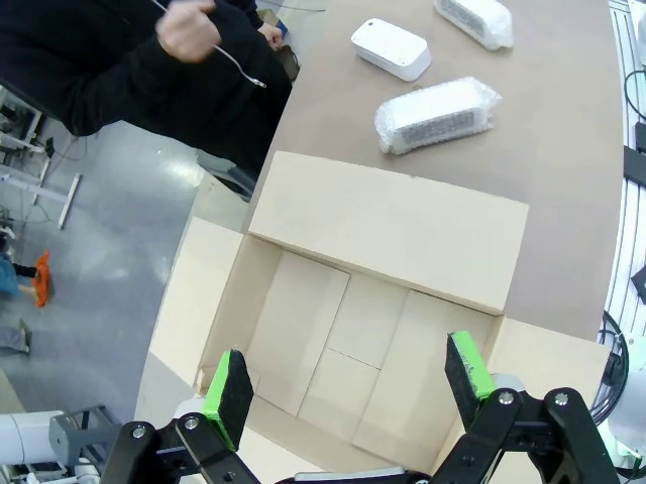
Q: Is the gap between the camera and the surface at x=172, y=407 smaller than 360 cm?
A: yes
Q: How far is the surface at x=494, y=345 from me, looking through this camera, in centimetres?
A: 36.1 cm
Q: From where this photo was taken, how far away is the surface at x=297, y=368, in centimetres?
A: 54.0 cm
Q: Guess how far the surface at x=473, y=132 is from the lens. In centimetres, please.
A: 50.0 cm
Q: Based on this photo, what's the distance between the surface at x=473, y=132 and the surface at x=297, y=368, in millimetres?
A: 448 mm
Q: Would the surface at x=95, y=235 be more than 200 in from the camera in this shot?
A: no
